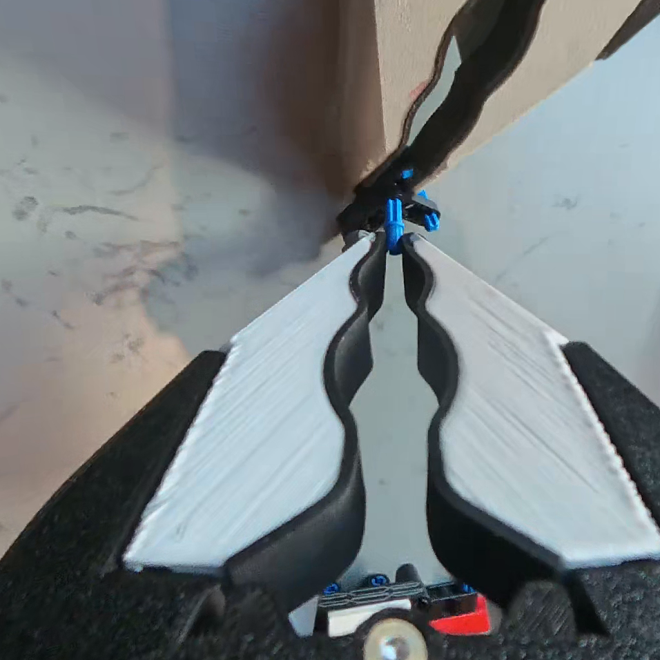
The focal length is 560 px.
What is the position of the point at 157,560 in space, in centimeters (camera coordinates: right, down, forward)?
(-1.9, 2.6, 6.8)

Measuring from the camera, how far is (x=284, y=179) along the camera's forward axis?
163 millimetres

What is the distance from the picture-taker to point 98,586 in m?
0.066

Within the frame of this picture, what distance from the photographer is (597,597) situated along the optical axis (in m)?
0.059

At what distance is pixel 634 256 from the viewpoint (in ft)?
0.605

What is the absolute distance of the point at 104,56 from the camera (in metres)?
0.151

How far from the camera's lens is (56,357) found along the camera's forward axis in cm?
16.4

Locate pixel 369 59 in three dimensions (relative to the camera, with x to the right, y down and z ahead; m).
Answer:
(0.010, -0.060, 0.119)

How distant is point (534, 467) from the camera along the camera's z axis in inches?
2.86

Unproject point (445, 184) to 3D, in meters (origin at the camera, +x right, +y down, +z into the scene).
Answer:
(0.038, -0.047, 0.170)

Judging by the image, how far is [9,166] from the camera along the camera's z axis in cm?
15.3

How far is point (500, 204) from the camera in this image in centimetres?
17.4
